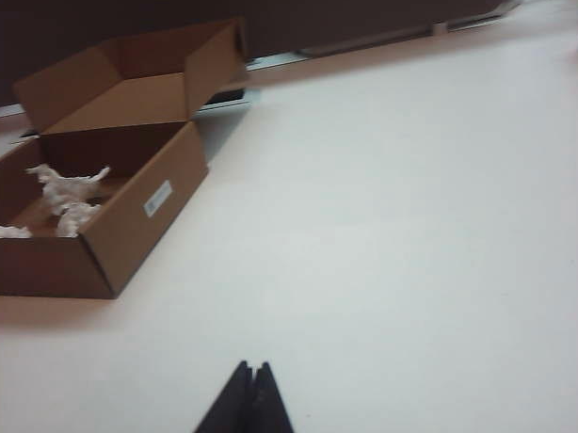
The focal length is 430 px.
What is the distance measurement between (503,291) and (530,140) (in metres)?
0.196

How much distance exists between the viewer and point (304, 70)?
2.274ft

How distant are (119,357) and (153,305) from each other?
0.044 meters

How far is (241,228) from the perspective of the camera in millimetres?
370

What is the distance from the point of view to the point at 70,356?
0.290m

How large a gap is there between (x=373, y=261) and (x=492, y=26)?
1.871 feet

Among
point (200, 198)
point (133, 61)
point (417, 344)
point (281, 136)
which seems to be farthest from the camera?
point (133, 61)

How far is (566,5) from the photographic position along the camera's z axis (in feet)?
2.297

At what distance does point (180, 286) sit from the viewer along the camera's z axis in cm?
32.4

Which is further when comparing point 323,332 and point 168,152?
point 168,152

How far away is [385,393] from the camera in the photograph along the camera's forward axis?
0.223 meters

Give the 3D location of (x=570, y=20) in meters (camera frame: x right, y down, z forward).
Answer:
(0.424, -0.295, 0.634)

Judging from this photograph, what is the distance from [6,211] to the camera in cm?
45.5

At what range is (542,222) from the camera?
301mm

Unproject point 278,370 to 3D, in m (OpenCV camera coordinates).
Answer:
(-0.006, 0.089, 0.248)

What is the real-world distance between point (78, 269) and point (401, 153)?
0.299m

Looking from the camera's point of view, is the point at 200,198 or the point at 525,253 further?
the point at 200,198
